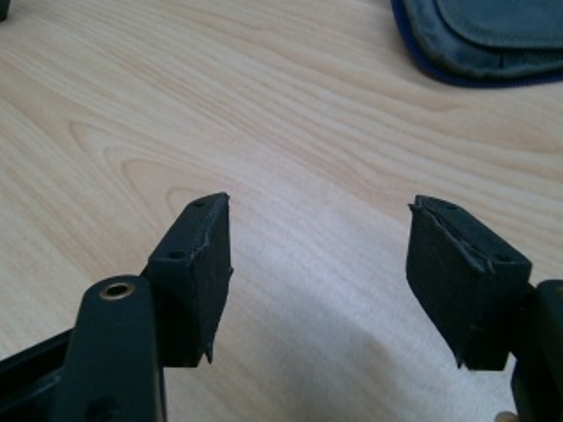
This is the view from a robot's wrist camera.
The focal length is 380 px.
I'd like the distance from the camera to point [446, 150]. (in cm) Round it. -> 17 centimetres from the camera.
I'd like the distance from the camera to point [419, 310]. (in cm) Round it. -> 13 centimetres from the camera.
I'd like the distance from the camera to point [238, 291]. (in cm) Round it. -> 13 centimetres from the camera.
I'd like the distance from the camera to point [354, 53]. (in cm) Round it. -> 23 centimetres from the camera.
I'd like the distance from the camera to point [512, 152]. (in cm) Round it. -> 17 centimetres from the camera.
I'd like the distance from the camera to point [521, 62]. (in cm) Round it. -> 20 centimetres from the camera.
